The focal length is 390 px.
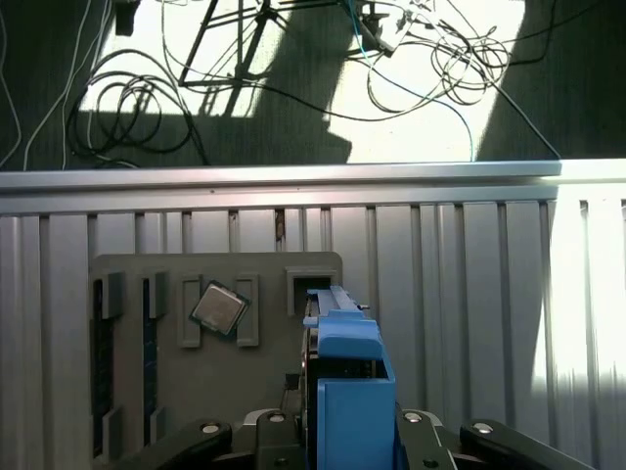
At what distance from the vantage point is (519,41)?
122.8 centimetres

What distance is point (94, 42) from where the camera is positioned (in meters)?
1.160

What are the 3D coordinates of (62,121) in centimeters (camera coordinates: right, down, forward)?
(-75.5, -35.6, 115.1)

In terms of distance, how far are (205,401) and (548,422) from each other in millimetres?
304

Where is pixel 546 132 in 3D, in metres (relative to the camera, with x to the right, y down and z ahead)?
(0.750, -0.346, 1.231)

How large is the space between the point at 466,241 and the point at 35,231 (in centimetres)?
37.3

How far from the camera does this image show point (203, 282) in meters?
0.316

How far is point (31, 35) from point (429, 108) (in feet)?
4.057

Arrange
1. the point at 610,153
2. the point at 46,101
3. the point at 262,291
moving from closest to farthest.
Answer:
1. the point at 262,291
2. the point at 46,101
3. the point at 610,153

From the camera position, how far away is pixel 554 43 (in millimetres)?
1230

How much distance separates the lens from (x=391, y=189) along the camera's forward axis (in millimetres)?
343

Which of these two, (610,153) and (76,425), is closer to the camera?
(76,425)

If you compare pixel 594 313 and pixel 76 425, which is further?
pixel 594 313

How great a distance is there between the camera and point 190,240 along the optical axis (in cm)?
33.3

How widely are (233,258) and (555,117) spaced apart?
1.308 metres

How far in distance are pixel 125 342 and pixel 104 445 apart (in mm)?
77

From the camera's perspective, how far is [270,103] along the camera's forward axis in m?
1.185

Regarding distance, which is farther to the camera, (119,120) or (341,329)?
(119,120)

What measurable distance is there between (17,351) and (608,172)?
0.546 meters

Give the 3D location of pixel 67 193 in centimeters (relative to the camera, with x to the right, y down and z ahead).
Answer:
(-20.9, -4.0, 32.6)

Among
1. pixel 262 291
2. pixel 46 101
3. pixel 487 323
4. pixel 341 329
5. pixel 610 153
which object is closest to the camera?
pixel 341 329

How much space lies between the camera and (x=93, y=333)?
11.78 inches

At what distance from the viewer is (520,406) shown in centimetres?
34.5
